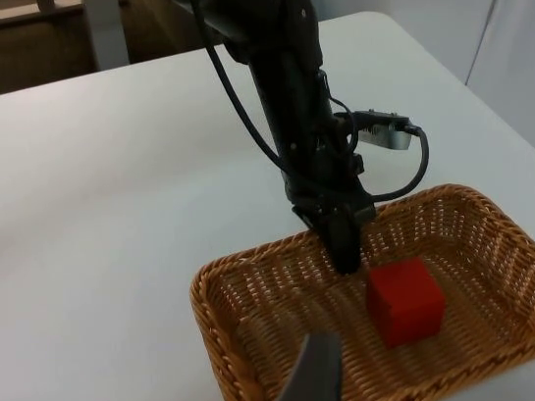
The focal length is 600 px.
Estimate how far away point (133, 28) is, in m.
2.110
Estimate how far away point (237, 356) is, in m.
0.473
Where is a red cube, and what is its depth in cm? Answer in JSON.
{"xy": [404, 300], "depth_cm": 50.3}
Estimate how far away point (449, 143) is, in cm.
74.6
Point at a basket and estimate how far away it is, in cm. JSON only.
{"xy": [368, 375], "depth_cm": 51.3}
